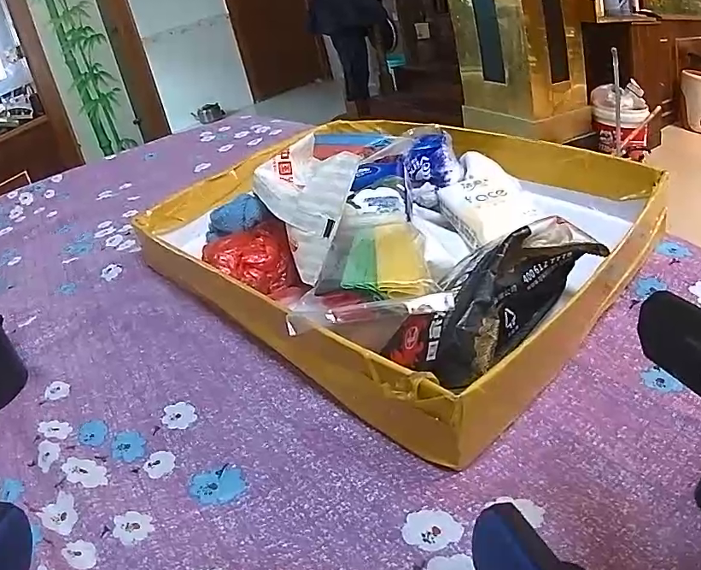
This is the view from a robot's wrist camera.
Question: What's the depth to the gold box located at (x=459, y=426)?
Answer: about 6.8 inches

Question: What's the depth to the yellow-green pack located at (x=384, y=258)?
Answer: about 9.5 inches

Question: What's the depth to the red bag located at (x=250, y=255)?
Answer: about 12.0 inches

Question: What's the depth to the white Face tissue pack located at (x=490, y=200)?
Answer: about 12.2 inches

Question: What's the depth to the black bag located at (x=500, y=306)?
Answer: about 8.6 inches

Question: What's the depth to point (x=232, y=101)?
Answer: about 188.6 inches

